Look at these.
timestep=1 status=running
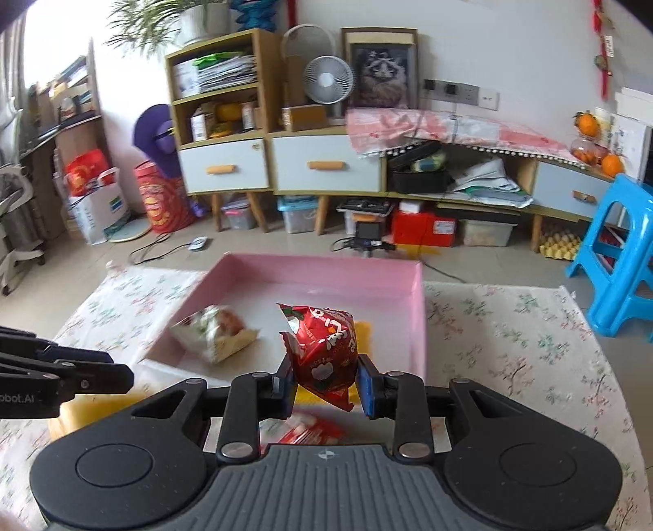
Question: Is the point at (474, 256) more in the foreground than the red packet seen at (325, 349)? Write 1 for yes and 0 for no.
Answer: 0

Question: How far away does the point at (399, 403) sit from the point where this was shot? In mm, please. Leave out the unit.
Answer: 79

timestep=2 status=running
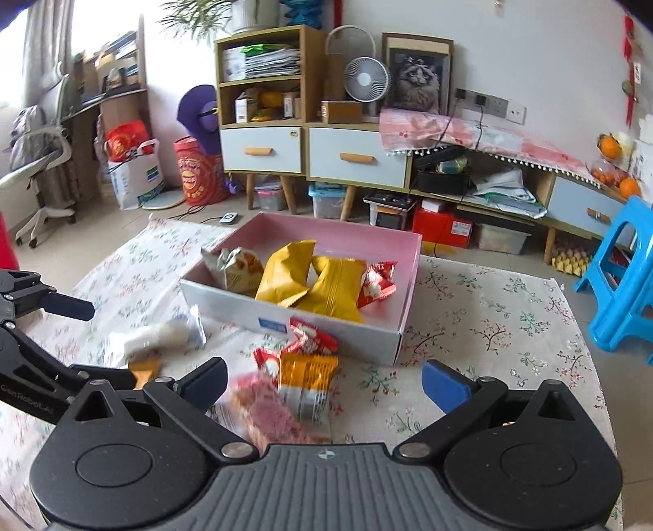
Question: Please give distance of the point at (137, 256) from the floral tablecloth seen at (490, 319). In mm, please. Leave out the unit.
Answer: 560

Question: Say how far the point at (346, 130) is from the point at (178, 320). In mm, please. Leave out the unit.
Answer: 923

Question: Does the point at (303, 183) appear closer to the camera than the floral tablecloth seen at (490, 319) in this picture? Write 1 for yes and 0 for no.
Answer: 0

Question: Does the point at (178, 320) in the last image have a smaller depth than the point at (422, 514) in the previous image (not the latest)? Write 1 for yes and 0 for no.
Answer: 0

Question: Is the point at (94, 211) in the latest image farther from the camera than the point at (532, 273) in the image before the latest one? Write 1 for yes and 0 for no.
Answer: 1

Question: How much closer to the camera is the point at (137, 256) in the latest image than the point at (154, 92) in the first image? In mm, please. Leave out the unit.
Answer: 623

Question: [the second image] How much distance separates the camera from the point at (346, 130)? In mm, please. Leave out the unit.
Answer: 972

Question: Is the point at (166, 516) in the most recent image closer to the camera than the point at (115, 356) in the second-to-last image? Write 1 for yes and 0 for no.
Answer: 1

